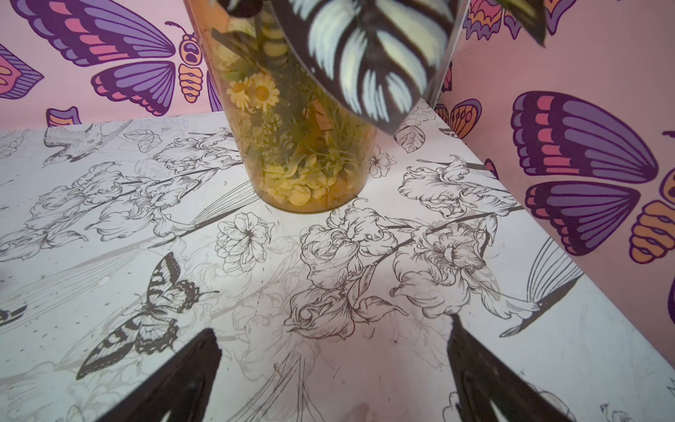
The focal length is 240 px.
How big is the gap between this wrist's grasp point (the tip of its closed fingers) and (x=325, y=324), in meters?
0.093

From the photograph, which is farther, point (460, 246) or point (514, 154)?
point (514, 154)

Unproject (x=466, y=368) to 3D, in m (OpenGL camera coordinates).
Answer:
(0.047, -0.053, -0.083)

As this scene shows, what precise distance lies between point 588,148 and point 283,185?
0.309 metres

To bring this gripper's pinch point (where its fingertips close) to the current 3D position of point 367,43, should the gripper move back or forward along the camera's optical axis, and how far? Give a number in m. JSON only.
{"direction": "back", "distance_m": 0.019}

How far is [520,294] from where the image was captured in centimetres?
20.1

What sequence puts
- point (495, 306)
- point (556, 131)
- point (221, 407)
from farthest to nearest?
point (556, 131) → point (495, 306) → point (221, 407)

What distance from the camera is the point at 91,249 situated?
0.714 ft

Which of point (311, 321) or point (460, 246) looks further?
point (460, 246)

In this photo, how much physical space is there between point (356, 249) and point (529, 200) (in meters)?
0.251

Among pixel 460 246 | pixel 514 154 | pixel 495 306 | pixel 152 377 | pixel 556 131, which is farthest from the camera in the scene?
pixel 514 154

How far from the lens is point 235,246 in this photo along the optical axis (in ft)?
0.734

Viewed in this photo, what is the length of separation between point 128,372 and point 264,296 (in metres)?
0.095

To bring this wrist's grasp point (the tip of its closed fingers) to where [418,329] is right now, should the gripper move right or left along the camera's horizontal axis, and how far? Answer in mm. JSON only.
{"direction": "right", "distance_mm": 65}

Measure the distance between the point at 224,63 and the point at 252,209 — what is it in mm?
130

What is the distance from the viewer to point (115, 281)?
19.9 cm

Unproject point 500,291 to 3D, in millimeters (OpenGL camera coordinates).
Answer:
(144, -67, -203)

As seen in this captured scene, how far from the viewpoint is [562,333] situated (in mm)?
182

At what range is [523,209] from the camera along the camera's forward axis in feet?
0.862

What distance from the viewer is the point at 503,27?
309mm

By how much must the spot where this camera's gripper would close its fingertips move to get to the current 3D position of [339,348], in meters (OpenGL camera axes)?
(0.004, -0.045, -0.076)

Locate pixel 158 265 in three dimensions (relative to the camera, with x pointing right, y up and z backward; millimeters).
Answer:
(-154, -48, -209)

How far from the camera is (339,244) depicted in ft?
0.749

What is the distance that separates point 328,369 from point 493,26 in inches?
17.10

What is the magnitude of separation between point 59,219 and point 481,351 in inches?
14.36

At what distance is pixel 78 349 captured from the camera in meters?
0.166

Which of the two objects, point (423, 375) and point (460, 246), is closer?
point (423, 375)
